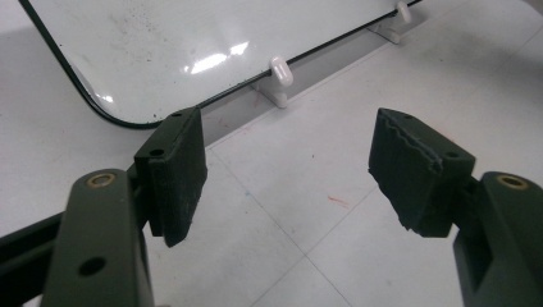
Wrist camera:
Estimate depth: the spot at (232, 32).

approx. 7.2 in

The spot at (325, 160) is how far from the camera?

approx. 7.7 in

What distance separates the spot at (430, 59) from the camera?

approx. 11.3 in

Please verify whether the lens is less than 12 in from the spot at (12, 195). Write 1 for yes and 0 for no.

1

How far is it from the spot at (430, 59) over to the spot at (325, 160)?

approx. 7.4 in

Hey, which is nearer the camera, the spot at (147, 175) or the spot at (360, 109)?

the spot at (147, 175)

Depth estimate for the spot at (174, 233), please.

approx. 3.3 in

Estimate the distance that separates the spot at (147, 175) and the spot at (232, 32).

approx. 5.4 in

